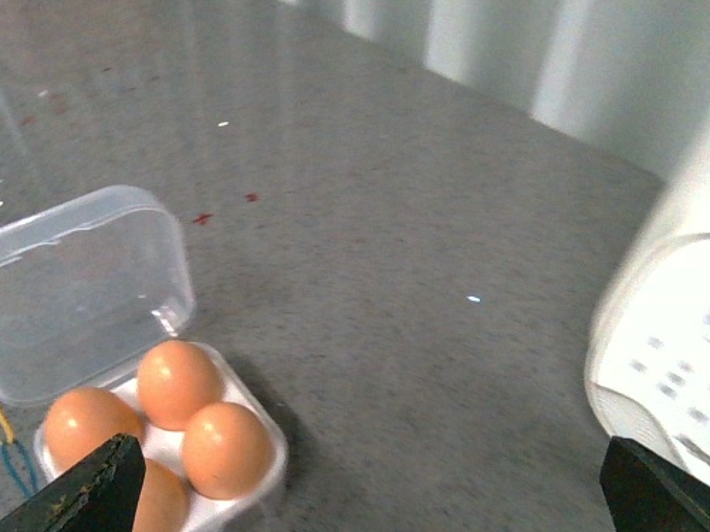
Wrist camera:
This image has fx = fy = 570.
<question>How far ahead of your fingertips is the egg near x=227, y=450, counting only the way the gripper faces? I need it in mm. Leave out the unit.</question>
<answer>111</answer>
<question>How far to the side of the end effector does the egg near x=227, y=450 lie? I need it in mm.</question>
<answer>47 left</answer>
